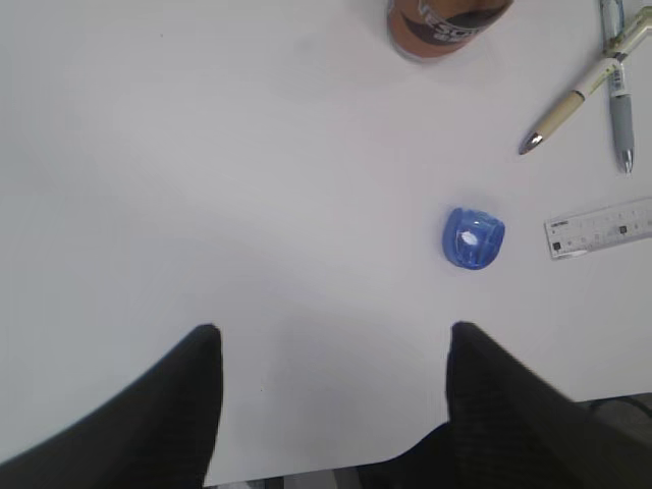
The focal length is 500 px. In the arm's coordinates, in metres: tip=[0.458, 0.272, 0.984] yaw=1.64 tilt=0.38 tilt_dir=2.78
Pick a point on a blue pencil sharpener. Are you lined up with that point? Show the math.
Blue pencil sharpener: at (474, 233)
Going straight down, the gripper lands at: (277, 265)
Error right in the image ≈ 0.131 m
Error up in the image ≈ 0.023 m
Image right, in the arm's axes = (cos(yaw), sin(yaw)) = (cos(1.64), sin(1.64)) = (-0.069, 0.998)
Image up, in the arm's axes = (-sin(yaw), cos(yaw)) = (-0.998, -0.069)
Move = error right · image right + error up · image up = 0.131 · (-0.069, 0.998) + 0.023 · (-0.998, -0.069) = (-0.032, 0.129) m
Goal = tip + move = (0.458, 0.272) + (-0.032, 0.129) = (0.426, 0.401) m
Distance to move = √((-0.032)² + 0.129²) = 0.133 m
Lined up (within 0.02 m)? 0.133 ≥ 0.02, so no
